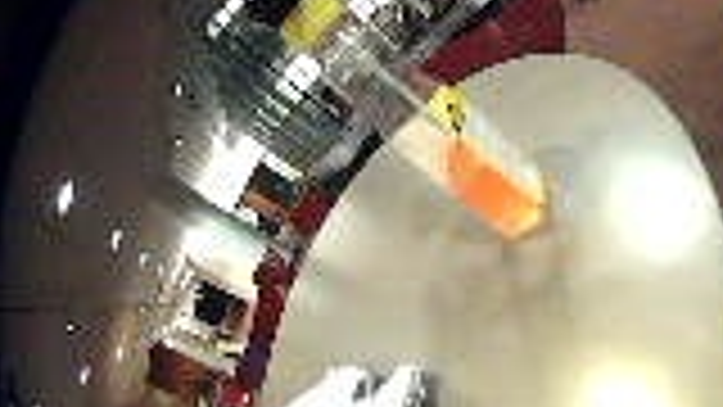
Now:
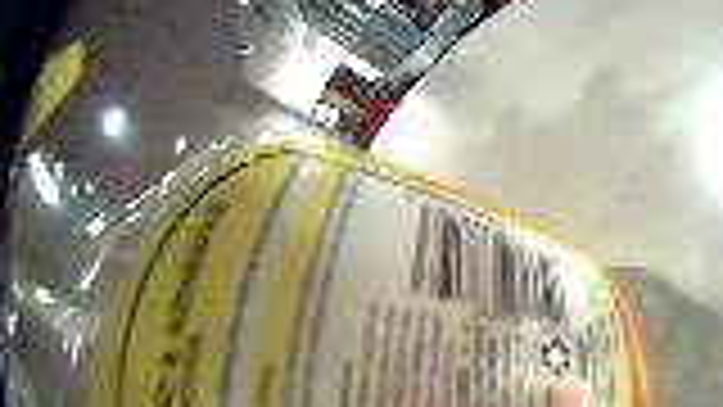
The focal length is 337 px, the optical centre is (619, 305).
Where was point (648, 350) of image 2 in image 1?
[540, 170]
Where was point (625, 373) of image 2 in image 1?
[533, 171]
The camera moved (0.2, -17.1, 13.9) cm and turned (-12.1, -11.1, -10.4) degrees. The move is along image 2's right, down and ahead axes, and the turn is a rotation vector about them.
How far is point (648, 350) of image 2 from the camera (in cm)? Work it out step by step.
In image 1: (540, 170)
Lens distortion: too large to triangulate
Depth ≈ 8.5 cm
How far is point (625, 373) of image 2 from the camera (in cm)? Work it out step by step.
In image 1: (533, 171)
Lens distortion: too large to triangulate
Depth ≈ 7.9 cm
